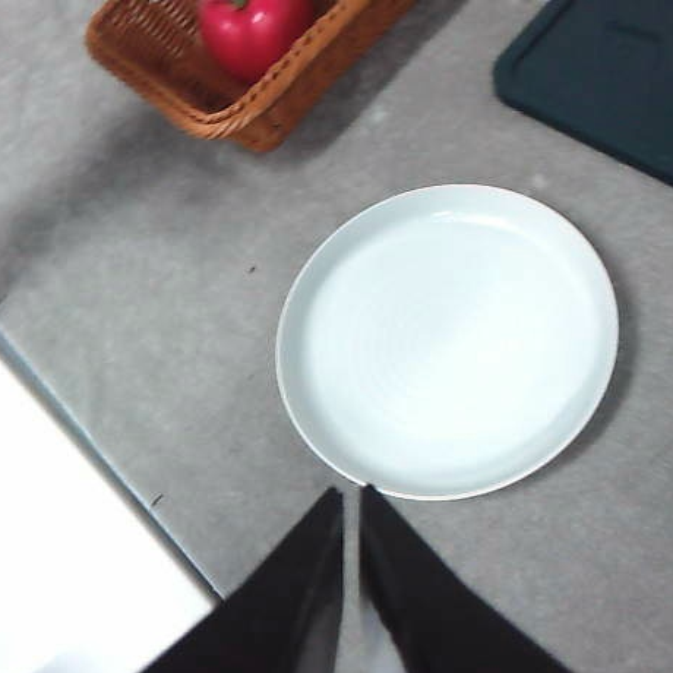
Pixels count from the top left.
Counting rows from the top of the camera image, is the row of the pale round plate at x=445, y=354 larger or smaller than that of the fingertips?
smaller

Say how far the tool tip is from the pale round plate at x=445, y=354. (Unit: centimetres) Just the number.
25.2

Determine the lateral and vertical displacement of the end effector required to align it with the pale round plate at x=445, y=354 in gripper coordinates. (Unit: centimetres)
right 5.4, then down 6.4

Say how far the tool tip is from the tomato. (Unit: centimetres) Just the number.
42.2

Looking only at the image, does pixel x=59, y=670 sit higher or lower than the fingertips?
lower

